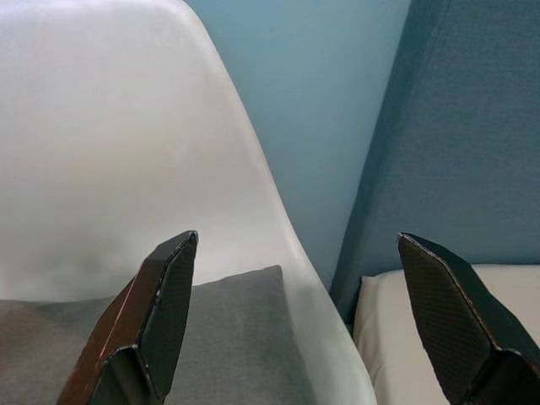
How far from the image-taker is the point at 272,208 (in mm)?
481

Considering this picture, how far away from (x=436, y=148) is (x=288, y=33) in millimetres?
228

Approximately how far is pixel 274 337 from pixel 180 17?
0.362 meters

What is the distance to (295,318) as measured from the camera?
42.8 cm

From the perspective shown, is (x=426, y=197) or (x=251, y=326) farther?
(x=426, y=197)

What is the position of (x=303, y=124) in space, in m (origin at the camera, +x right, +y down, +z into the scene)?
(0.048, -0.108, 0.507)

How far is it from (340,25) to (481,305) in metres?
0.407

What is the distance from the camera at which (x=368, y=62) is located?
43.6 centimetres

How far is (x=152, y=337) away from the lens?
0.231 ft

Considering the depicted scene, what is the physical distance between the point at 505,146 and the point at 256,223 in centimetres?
32.1

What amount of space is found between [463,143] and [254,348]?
0.335 meters

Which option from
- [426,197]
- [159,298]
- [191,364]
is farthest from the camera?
[426,197]

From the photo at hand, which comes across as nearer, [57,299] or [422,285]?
[422,285]

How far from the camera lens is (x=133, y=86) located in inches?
15.20

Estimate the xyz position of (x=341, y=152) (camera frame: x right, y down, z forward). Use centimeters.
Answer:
(11.1, -7.1, 53.8)

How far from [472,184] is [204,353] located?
1.264ft

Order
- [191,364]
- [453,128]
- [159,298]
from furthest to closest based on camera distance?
1. [453,128]
2. [191,364]
3. [159,298]

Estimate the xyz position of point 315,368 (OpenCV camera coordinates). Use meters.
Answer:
(0.051, 0.192, 0.383)

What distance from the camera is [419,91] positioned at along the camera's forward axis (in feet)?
1.208

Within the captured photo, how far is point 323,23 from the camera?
0.408m

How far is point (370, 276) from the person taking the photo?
0.589m

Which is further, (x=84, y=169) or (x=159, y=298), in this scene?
(x=84, y=169)

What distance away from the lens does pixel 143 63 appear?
38.0cm
